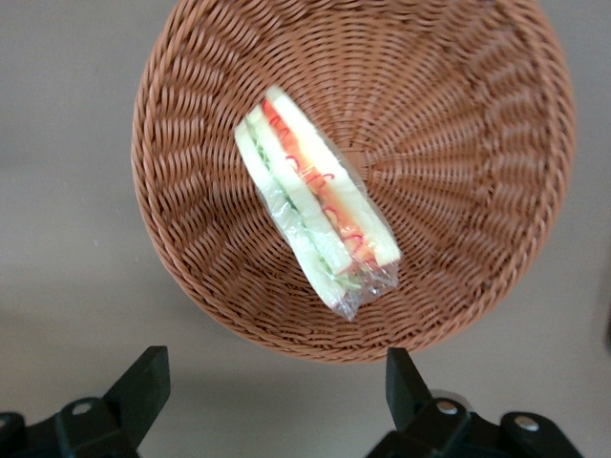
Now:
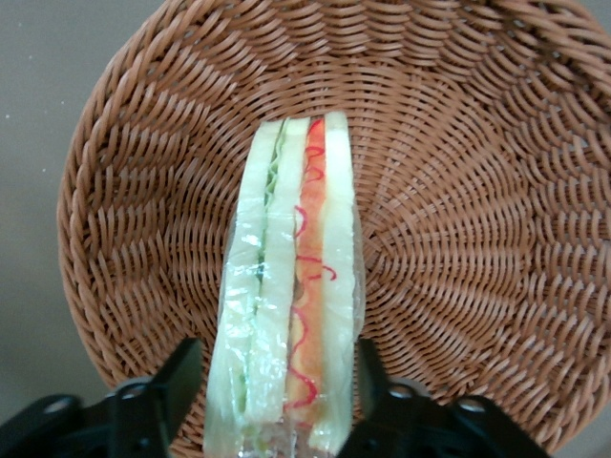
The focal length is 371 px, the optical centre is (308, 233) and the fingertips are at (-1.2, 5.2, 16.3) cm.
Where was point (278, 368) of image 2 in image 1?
[336, 242]
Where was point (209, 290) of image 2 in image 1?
[281, 255]
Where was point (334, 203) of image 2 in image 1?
[305, 139]
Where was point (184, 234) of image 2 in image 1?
[241, 232]
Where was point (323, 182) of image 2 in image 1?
[290, 133]
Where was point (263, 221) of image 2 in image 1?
[275, 179]
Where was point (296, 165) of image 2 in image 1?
[270, 136]
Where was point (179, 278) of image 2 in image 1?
[259, 261]
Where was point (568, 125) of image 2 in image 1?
out of view
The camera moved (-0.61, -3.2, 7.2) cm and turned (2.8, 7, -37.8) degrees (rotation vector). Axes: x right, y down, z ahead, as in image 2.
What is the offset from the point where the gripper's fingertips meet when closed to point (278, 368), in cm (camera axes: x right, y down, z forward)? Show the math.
Match in image 1: (336, 242)
Lens distortion: small
Corrected for the turn = (336, 242) rotated by (-2.8, -7, 37.8) degrees = (277, 260)
Parallax in y = 260 - 368 = -108 px
Pixels from centre = 260 - 233 = 27 px
Depth = (focal length × move down - pixels from centre × move ahead) / parallax = (371 × (-3.2) - 27 × 7.2) / (-108) = (-1187.2 - 194.4) / (-108) = -1381.6 / (-108) = 12.8 cm
Right of the camera = (x - centre x) × depth / focal length = (278 - 308) × 12.8 / 371 = -1.0 cm
Down from the camera = (y - centre y) × depth / focal length = (368 - 233) × 12.8 / 371 = 4.7 cm
Offset = (right, down, depth) - fingertips = (-1.0, 4.7, 12.8) - (-1.2, 5.2, 16.3) = (0.2, -0.5, -3.5) cm
If I closed now, would that point be between the fingertips? maybe
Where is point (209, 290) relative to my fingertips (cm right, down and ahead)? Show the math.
Match in image 1: (281, 255)
Lens distortion: small
Corrected for the turn = (281, 255) rotated by (-2.8, -7, 37.8) degrees = (224, 236)
Parallax in y = 236 - 290 = -54 px
Pixels from centre = 236 - 233 = 3 px
Depth = (focal length × move down - pixels from centre × move ahead) / parallax = (371 × (-3.2) - 3 × 7.2) / (-54) = (-1187.2 - 21.6) / (-54) = -1208.8 / (-54) = 22.4 cm
Right of the camera = (x - centre x) × depth / focal length = (209 - 308) × 22.4 / 371 = -6.0 cm
Down from the camera = (y - centre y) × depth / focal length = (290 - 233) × 22.4 / 371 = 3.4 cm
Offset = (right, down, depth) - fingertips = (-6.0, 3.4, 22.4) - (-1.2, 5.2, 16.3) = (-4.8, -1.8, 6.1) cm
If I closed now, would that point be between the fingertips? no
